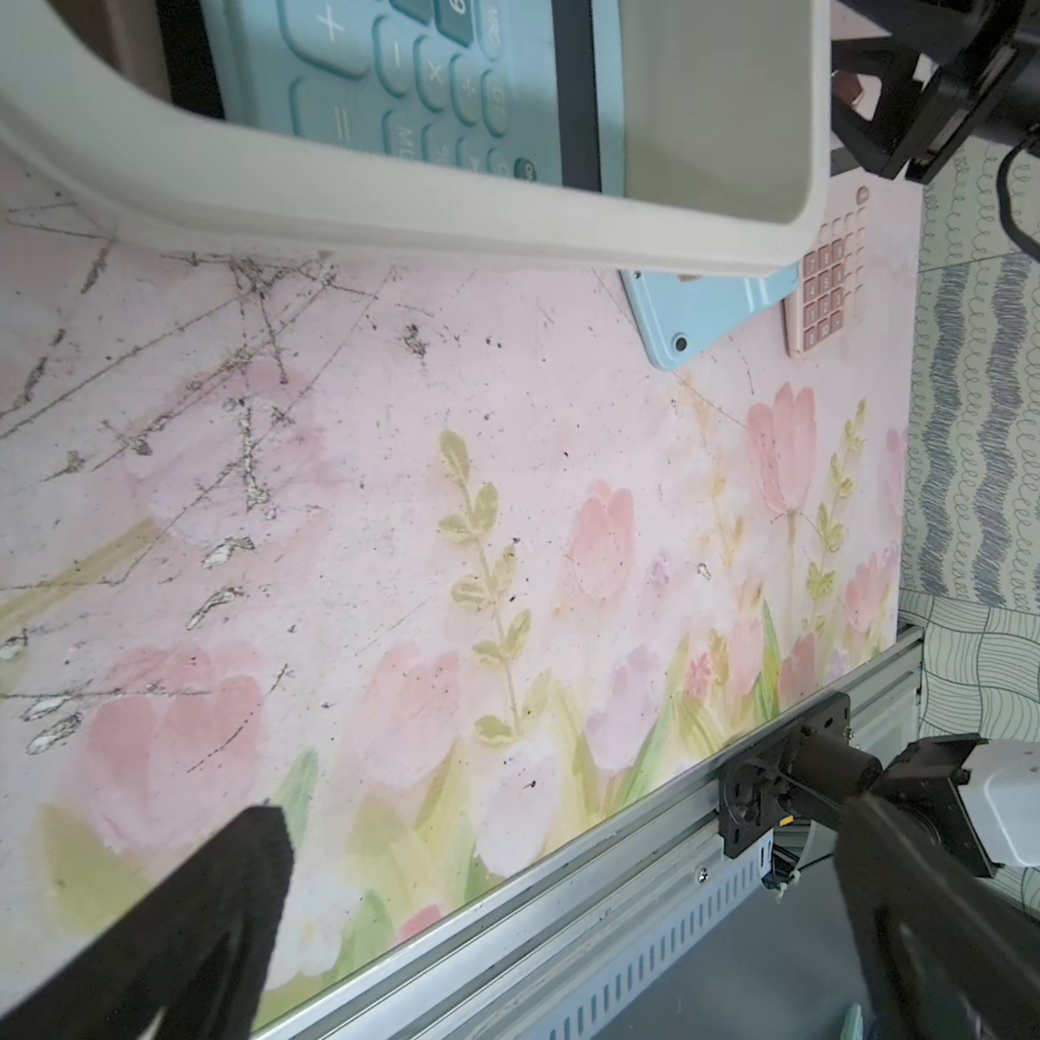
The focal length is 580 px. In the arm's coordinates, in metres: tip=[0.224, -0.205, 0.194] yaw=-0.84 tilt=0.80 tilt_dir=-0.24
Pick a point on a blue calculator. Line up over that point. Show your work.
Blue calculator: pixel (462, 84)
Spot straight below the gripper: (271, 625)
Error right in the picture ≈ 0.038 m
Error up in the picture ≈ 0.169 m
Picture right, in the arm's axes = (cos(yaw), sin(yaw)) = (cos(-0.84), sin(-0.84)) = (0.667, -0.745)
Picture up, in the arm's axes = (-sin(yaw), cos(yaw)) = (0.745, 0.667)
Move = error right × picture right + error up × picture up = 0.038 × (0.667, -0.745) + 0.169 × (0.745, 0.667) = (0.151, 0.084) m
Target = tip + move = (0.224, -0.205) + (0.151, 0.084) = (0.375, -0.121) m
Length of the move = √(0.151² + 0.084²) = 0.173 m
Lined up before moving (within 0.02 m)? 0.173 ≥ 0.02, so no
